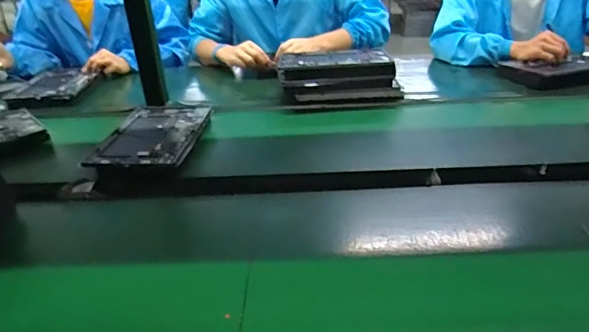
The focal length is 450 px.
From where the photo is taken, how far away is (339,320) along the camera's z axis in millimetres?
482

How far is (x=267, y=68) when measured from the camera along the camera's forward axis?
122.1cm

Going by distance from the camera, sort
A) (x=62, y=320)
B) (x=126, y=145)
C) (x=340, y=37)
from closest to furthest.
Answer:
1. (x=62, y=320)
2. (x=126, y=145)
3. (x=340, y=37)

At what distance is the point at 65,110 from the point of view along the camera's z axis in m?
1.12

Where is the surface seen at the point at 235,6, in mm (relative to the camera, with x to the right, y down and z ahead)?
(-174, -468, 1327)

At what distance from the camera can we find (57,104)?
110.0 centimetres

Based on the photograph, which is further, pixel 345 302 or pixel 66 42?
pixel 66 42

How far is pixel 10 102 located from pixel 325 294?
3.108 feet

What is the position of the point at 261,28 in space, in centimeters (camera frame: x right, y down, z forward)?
(-9.8, -40.8, 133.6)

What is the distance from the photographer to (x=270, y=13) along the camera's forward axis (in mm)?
1313

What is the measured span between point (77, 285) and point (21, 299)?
0.06 m

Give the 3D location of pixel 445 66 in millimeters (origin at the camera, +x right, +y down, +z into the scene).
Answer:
(430, -285, 1272)

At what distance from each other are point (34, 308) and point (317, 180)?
1.441 ft

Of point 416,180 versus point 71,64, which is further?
point 71,64

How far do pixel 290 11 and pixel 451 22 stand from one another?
0.47 m

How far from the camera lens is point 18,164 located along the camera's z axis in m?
0.89

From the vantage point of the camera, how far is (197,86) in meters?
1.39

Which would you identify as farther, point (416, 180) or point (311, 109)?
point (311, 109)

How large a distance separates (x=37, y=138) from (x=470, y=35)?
3.591 ft

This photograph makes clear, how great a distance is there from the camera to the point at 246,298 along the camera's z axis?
0.52m

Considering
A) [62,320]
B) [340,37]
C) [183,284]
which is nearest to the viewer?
[62,320]

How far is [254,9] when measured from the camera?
131.9 cm

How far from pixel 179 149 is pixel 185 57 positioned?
2.267 ft
